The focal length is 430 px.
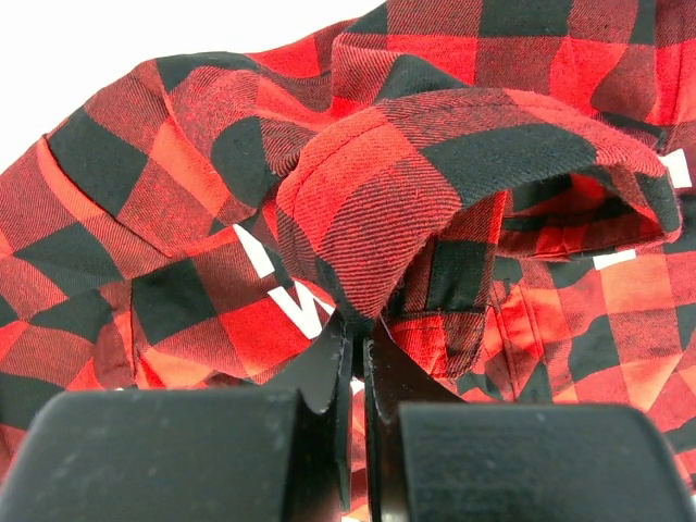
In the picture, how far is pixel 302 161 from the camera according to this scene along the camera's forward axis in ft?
0.35

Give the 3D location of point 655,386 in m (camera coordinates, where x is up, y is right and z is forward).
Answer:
(-0.088, 0.213, 0.297)

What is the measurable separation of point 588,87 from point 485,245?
12.2cm

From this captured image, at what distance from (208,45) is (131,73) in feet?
0.20

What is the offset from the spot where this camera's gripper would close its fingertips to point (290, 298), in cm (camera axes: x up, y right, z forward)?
(-0.2, -3.7, 9.8)

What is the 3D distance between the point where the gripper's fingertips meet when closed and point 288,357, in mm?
94

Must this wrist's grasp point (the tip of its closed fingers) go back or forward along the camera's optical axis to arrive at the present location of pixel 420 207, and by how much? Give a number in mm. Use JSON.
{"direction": "back", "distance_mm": 55}

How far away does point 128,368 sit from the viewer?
0.755 feet

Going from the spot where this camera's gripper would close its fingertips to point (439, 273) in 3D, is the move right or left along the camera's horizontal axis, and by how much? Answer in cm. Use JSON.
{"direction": "right", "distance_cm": 2.8}

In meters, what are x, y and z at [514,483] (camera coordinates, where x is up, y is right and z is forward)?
(-0.016, 0.011, 0.030)

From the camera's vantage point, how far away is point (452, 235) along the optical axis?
0.461 feet

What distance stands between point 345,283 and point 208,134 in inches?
3.01

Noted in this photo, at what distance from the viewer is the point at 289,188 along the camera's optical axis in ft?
0.36

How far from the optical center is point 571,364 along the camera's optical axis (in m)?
0.29

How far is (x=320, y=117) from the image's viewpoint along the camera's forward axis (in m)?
0.15

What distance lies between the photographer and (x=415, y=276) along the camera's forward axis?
0.14 metres

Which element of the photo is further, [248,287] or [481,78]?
[248,287]

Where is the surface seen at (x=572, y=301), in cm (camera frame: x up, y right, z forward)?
(-2.6, 14.4, 27.8)

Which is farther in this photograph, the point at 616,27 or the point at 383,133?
the point at 616,27

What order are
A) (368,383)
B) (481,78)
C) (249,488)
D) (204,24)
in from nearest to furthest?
(249,488) < (368,383) < (481,78) < (204,24)

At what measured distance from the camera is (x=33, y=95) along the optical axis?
20.4 cm

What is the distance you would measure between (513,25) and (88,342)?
27.8 centimetres

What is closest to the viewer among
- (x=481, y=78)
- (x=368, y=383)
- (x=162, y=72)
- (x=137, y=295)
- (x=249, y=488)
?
(x=249, y=488)

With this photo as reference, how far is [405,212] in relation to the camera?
3.73 inches

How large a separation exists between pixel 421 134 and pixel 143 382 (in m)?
0.21

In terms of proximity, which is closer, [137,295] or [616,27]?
[616,27]

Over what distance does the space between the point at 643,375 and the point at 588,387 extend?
3.9 centimetres
